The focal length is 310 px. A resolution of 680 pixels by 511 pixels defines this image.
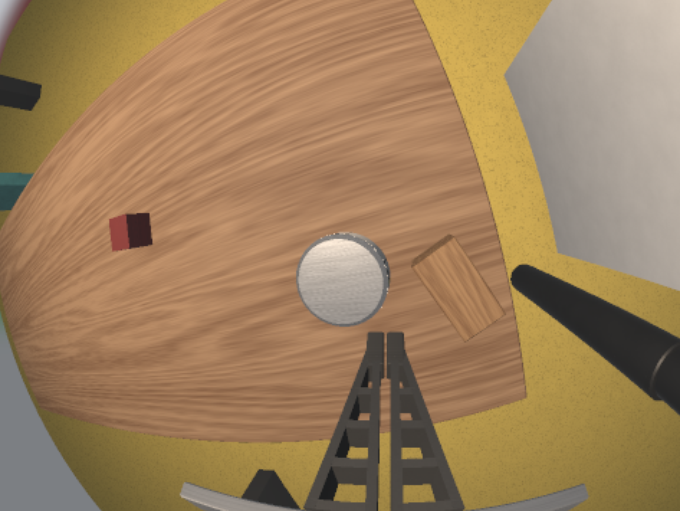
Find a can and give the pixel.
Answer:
(342, 278)

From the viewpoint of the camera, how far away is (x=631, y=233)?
408 millimetres

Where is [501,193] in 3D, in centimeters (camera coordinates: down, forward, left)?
(-18.9, 83.3, -48.6)

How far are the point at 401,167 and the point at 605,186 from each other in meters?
0.53

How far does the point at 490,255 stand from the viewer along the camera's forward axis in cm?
26.9

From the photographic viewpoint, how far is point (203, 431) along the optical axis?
1.281 feet

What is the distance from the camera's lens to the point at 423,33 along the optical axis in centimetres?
25.3

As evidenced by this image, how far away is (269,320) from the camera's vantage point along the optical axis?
33.1 centimetres

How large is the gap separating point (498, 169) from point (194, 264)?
2.806 feet

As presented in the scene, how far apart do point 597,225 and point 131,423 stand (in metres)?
1.09

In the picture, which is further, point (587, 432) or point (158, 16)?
point (158, 16)

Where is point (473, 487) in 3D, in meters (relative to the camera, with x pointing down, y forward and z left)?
(1.018, 0.982, -0.541)

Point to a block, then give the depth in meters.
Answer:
(457, 287), 0.237 meters

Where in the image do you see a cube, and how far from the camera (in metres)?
(130, 231), 0.323 metres

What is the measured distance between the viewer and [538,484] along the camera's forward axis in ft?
3.00

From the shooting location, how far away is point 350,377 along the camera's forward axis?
0.32 metres

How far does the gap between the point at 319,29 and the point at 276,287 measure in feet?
0.94

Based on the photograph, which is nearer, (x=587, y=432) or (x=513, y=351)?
(x=513, y=351)

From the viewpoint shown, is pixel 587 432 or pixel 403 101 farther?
pixel 587 432

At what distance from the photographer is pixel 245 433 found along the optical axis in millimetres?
369
